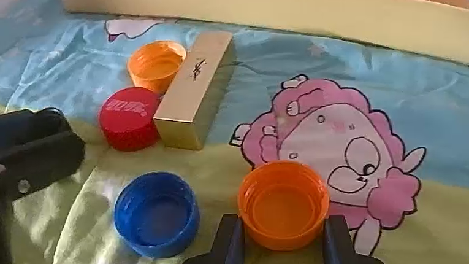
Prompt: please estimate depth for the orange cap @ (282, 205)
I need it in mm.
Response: 129 mm.

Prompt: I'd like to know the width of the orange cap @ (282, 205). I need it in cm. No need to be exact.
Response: 3 cm.

